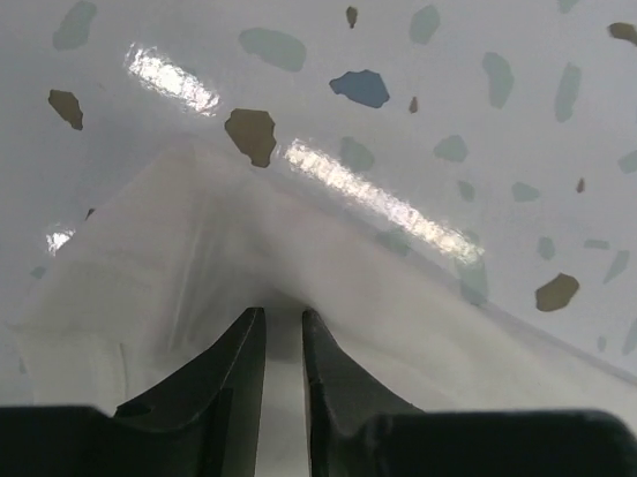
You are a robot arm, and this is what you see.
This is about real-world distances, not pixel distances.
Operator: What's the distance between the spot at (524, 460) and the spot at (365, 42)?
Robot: 137 mm.
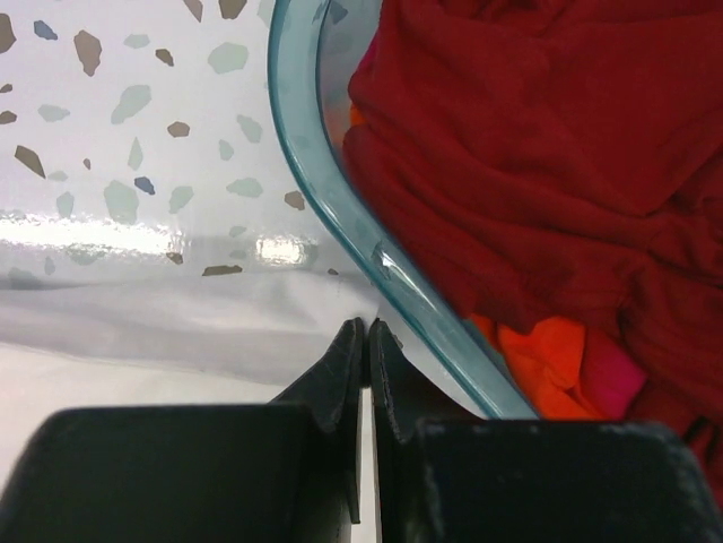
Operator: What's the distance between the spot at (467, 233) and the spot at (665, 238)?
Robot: 82 mm.
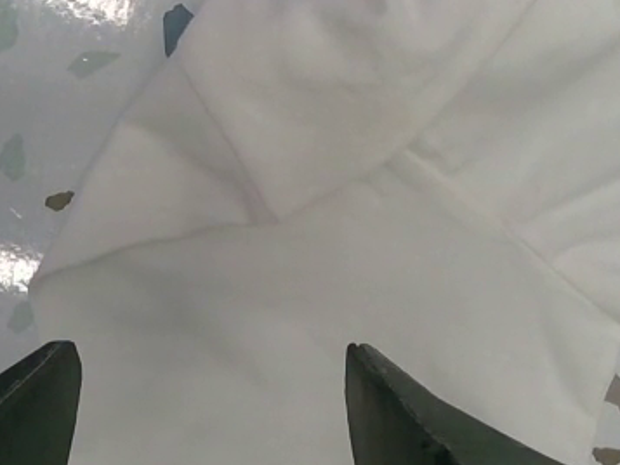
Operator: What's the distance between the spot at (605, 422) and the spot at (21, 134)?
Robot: 220 mm.
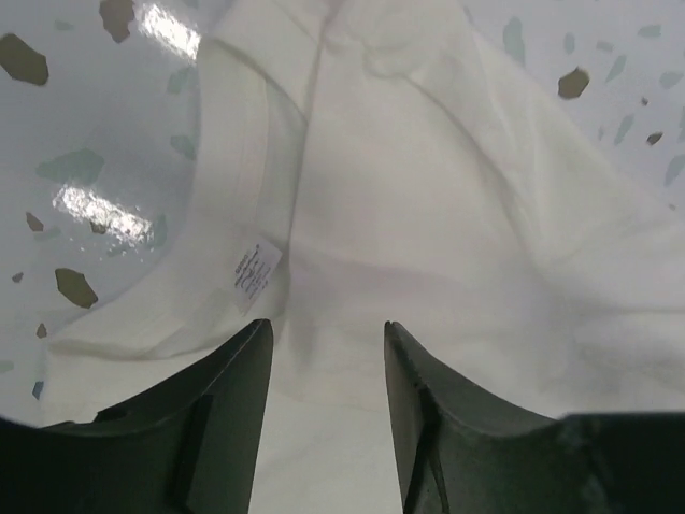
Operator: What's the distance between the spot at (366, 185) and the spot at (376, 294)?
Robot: 58 mm.
